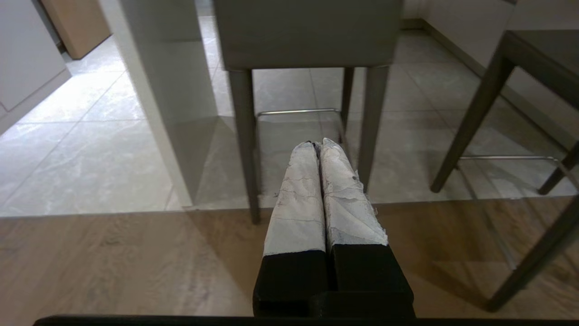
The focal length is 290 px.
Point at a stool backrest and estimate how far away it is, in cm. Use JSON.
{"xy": [278, 33], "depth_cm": 59.0}
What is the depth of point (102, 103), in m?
1.598
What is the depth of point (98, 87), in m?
1.744
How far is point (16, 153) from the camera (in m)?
1.286
